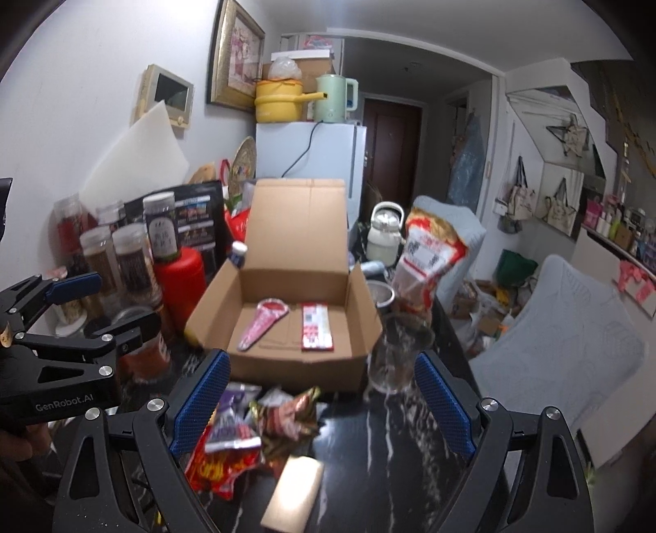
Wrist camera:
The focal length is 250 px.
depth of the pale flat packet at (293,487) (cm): 21
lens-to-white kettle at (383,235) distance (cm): 71
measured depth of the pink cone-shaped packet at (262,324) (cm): 49
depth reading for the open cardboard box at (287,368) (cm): 33
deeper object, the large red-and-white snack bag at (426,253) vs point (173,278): large red-and-white snack bag at (426,253)
